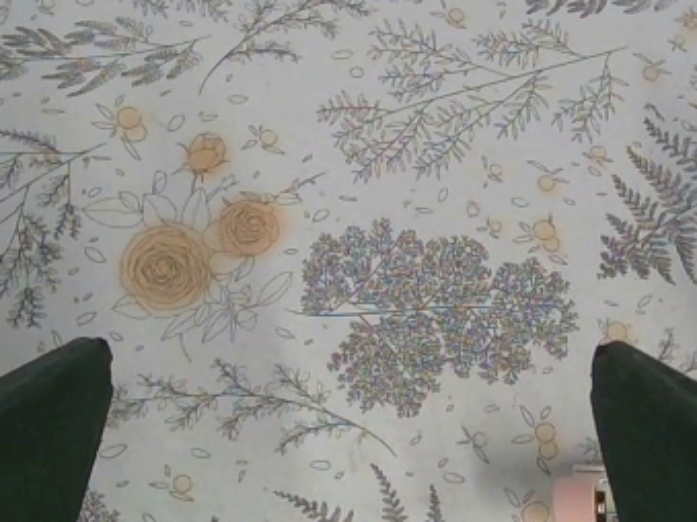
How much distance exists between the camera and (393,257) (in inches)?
14.60

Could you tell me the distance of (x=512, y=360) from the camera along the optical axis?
369 mm

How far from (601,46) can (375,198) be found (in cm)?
14.9

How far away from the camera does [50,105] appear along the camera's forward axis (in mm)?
362

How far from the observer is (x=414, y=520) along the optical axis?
347 mm

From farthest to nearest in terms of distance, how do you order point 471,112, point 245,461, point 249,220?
point 471,112 > point 249,220 > point 245,461

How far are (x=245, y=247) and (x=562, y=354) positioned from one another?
6.11 inches

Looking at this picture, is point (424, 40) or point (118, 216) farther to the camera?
point (424, 40)

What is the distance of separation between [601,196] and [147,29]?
233 mm

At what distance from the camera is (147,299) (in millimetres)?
350

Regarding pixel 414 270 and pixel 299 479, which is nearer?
pixel 299 479

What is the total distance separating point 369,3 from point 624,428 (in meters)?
0.310

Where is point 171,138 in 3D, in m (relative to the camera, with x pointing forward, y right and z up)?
(0.367, -0.081, 0.056)

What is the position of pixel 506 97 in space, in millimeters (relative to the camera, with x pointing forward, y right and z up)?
(397, 79, 82)

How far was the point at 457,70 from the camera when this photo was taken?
1.300ft

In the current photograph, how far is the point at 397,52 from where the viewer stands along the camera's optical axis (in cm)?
39.3

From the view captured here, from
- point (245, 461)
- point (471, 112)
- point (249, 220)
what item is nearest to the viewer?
point (245, 461)

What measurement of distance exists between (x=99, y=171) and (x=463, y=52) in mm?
185

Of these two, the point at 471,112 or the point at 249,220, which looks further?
the point at 471,112

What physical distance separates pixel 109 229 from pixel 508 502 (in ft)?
0.703

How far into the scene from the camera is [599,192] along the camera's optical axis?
1.293ft

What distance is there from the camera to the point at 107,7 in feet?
1.233

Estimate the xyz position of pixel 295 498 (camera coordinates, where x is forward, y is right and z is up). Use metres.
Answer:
(0.342, -0.023, -0.101)
